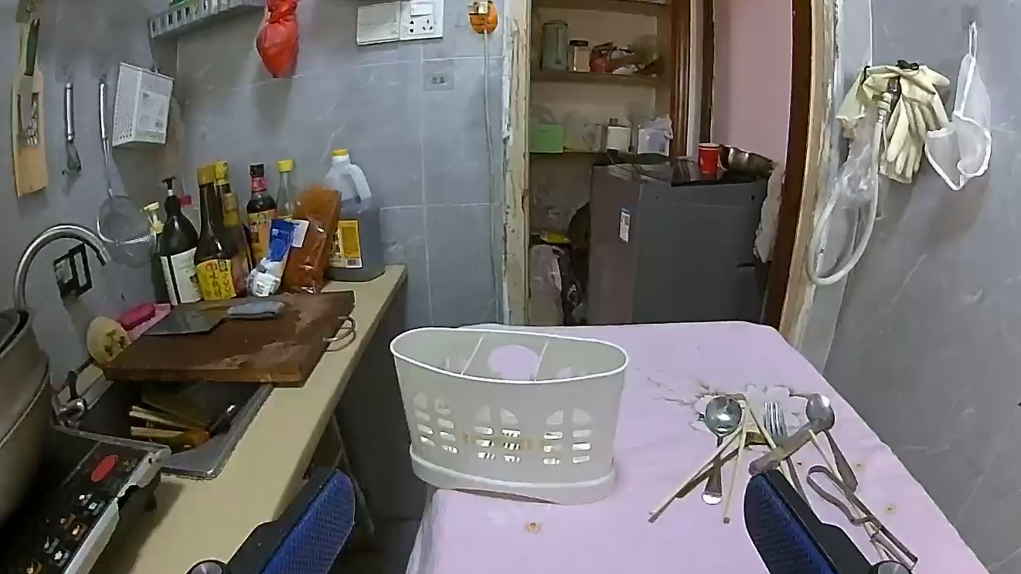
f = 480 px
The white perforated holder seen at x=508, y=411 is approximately 17 centimeters in width.
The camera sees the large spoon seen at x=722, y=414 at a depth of 48 centimeters.
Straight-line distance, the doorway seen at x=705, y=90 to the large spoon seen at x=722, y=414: 185 centimeters.
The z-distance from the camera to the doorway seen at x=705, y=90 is 182 centimeters.
